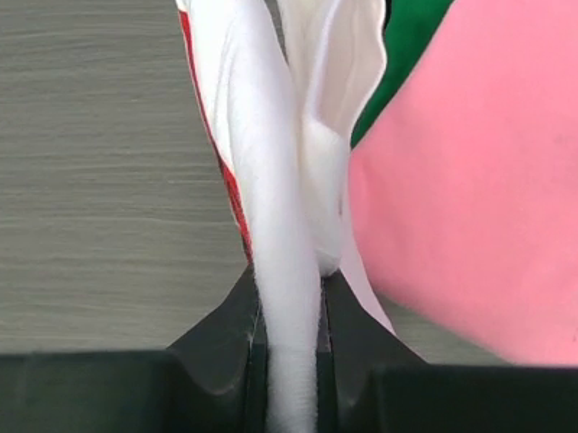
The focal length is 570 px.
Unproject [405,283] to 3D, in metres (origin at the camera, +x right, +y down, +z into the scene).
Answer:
(0.071, 0.041, 0.344)

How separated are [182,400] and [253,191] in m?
0.087

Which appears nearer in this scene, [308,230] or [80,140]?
[308,230]

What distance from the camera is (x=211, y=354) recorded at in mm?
83

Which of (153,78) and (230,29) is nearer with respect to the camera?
(230,29)

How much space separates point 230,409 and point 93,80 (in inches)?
19.01

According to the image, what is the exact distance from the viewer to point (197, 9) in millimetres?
166

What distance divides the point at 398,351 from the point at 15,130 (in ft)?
1.623

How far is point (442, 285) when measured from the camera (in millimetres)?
337

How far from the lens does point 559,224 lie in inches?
12.47

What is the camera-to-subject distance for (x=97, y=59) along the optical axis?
492 mm

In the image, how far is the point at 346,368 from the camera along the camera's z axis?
0.248 feet

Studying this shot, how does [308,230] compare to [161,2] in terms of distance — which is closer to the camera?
[308,230]

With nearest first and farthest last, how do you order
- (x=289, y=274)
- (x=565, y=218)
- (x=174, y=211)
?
(x=289, y=274), (x=565, y=218), (x=174, y=211)

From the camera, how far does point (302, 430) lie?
0.307 ft

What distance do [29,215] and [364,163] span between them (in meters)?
0.302

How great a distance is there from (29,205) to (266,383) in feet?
1.479

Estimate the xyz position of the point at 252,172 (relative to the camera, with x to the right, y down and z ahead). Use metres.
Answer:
(-0.008, -0.010, 0.130)

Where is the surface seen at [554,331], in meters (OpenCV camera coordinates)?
(0.154, 0.066, 0.323)

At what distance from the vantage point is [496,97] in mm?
325

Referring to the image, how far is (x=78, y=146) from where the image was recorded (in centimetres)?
48.5

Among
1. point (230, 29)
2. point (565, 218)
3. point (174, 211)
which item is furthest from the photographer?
point (174, 211)

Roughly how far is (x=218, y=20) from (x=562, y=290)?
25.8 cm
